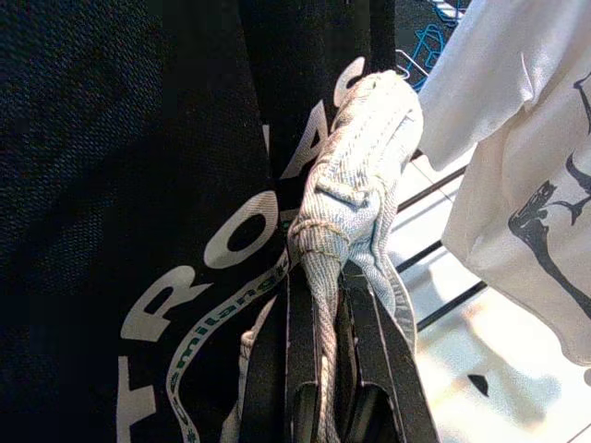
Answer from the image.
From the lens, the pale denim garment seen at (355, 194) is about 9.5 cm away.
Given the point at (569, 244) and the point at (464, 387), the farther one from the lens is the point at (464, 387).
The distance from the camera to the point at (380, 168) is 10.3 cm.
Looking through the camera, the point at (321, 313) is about 8.0 cm away.
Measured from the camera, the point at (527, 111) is 42.2 cm away.
